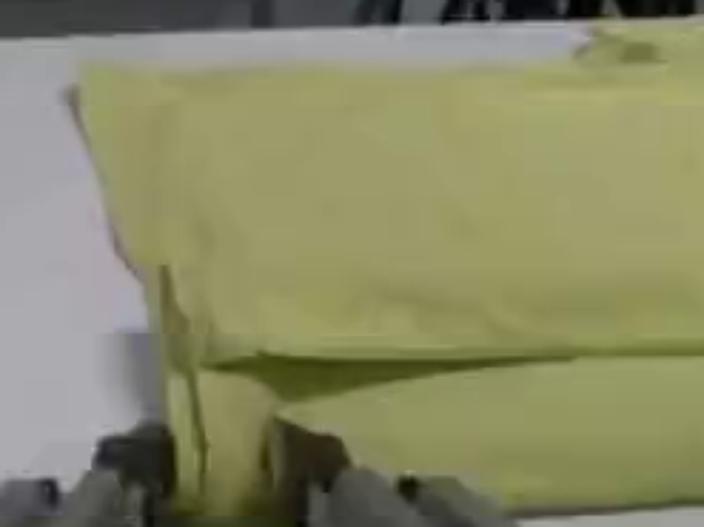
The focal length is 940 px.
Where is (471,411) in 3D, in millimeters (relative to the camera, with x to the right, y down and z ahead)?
(29, 38, 256)

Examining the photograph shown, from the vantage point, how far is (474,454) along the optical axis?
0.240 metres

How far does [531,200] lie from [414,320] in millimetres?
98

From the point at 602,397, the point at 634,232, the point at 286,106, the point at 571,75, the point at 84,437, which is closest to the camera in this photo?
the point at 84,437

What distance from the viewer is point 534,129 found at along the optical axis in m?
0.420

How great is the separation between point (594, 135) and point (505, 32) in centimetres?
15.6

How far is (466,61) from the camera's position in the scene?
512 mm

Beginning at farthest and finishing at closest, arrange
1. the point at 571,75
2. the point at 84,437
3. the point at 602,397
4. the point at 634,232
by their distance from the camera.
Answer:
1. the point at 571,75
2. the point at 634,232
3. the point at 602,397
4. the point at 84,437

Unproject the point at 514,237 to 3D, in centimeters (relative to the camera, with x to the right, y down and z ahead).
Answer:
(5.3, -0.9, 33.8)

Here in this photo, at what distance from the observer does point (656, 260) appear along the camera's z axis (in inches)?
13.23

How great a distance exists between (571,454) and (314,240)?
0.367ft

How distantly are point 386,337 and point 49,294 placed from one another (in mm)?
103

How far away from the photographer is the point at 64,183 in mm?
345

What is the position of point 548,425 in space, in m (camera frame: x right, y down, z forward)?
(0.048, 0.041, 0.256)

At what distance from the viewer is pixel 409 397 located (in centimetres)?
26.0

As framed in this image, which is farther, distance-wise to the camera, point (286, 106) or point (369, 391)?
point (286, 106)

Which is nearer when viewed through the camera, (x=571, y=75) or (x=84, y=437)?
(x=84, y=437)

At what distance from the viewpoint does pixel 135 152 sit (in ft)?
1.204

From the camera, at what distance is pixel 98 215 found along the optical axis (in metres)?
0.327

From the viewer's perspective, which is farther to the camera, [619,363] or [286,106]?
[286,106]

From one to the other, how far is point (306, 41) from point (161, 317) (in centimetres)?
27.9

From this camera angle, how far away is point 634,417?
26.3 cm

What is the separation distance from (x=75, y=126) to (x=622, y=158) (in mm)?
226
